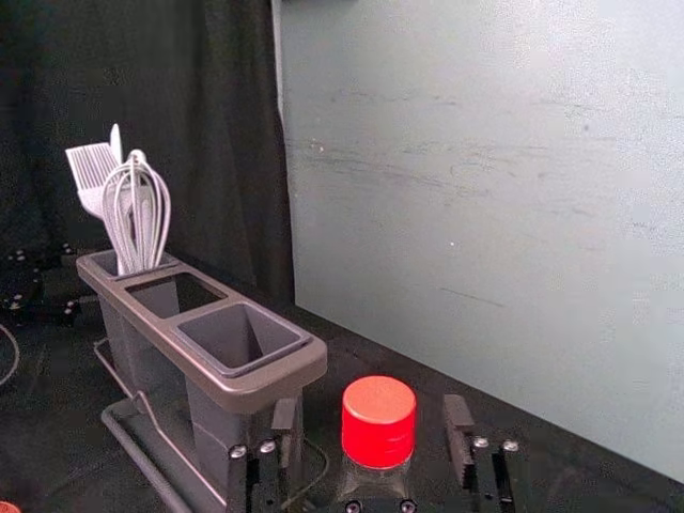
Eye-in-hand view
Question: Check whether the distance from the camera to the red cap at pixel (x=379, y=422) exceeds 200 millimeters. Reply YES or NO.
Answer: NO

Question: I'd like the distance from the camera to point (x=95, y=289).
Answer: The camera is 302 millimeters from point (x=95, y=289).

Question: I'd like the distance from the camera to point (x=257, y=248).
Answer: That's 1031 millimeters.

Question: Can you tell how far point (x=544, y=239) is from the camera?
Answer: The camera is 651 millimeters from point (x=544, y=239).

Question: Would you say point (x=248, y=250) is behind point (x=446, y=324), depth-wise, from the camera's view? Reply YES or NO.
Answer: YES

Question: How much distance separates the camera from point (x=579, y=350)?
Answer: Around 660 millimeters.

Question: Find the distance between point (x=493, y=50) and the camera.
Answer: Approximately 625 millimeters.

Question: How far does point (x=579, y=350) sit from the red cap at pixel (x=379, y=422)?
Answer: It's about 629 millimeters.

